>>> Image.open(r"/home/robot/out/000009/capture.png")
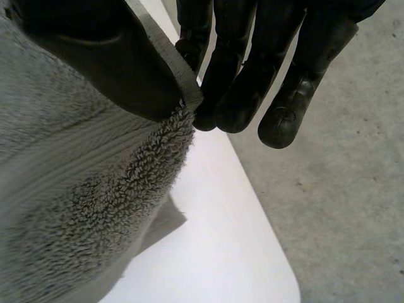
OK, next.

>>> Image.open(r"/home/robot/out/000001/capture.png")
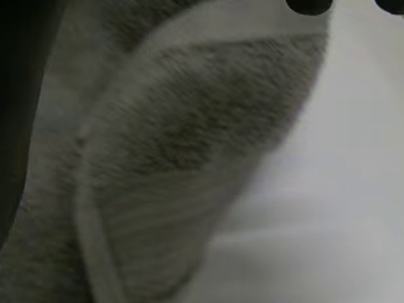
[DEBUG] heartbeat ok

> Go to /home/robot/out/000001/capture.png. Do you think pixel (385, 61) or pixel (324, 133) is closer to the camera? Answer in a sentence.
Checking pixel (385, 61) against pixel (324, 133), the one with less depth is pixel (324, 133).
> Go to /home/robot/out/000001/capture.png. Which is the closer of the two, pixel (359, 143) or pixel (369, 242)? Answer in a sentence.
Measured from the camera, the closer of pixel (359, 143) and pixel (369, 242) is pixel (369, 242).
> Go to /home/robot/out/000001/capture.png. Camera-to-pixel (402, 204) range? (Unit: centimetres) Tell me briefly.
By my estimate, pixel (402, 204) is 43.4 cm from the camera.
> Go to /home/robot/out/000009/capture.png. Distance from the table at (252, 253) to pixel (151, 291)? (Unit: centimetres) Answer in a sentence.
A string stretched from pixel (151, 291) to the table at (252, 253) would measure 26.4 cm.
